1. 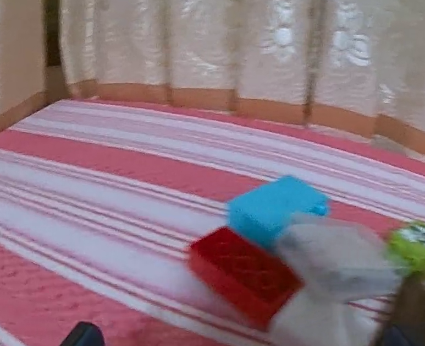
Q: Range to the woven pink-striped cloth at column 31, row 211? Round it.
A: 27cm
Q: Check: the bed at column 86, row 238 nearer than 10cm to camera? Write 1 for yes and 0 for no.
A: 0
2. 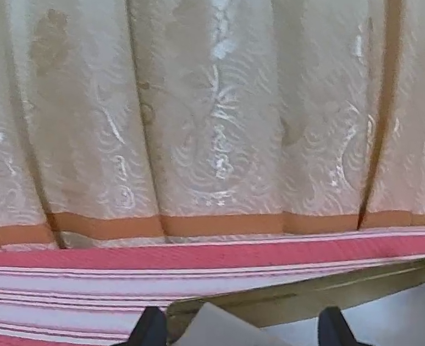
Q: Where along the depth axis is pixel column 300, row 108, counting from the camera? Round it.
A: 40cm
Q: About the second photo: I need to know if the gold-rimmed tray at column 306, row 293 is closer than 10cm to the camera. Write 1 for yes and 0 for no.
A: 0
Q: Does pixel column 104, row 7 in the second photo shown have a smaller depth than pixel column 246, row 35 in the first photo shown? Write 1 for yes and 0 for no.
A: 1
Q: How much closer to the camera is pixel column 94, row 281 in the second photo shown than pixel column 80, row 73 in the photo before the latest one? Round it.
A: 15cm
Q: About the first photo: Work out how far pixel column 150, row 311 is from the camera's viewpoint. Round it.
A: 18cm
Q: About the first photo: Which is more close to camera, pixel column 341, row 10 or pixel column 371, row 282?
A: pixel column 371, row 282
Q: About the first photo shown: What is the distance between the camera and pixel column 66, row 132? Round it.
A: 42cm
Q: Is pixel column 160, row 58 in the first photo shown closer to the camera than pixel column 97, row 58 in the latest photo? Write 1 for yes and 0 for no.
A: 0
